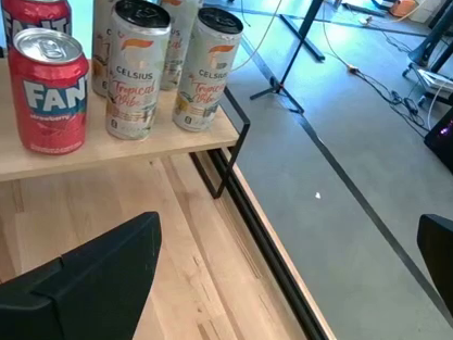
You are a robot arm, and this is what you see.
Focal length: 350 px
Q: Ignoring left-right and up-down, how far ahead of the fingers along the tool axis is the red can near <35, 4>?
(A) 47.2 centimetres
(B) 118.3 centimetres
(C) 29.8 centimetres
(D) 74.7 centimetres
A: (C) 29.8 centimetres
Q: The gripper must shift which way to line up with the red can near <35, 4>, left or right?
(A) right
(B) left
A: (B) left
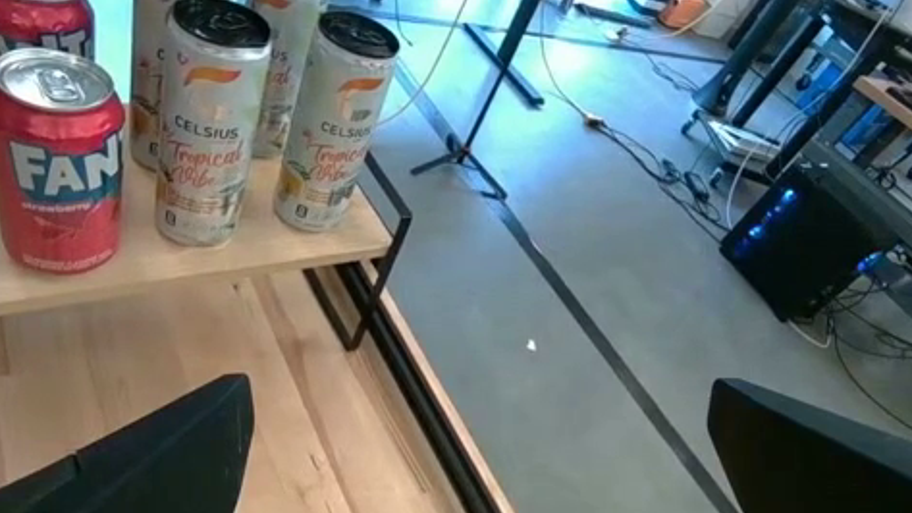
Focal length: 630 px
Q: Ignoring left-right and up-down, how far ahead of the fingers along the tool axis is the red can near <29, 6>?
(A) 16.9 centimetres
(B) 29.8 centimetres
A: (B) 29.8 centimetres
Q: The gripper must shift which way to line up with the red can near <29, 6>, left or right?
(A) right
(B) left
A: (B) left
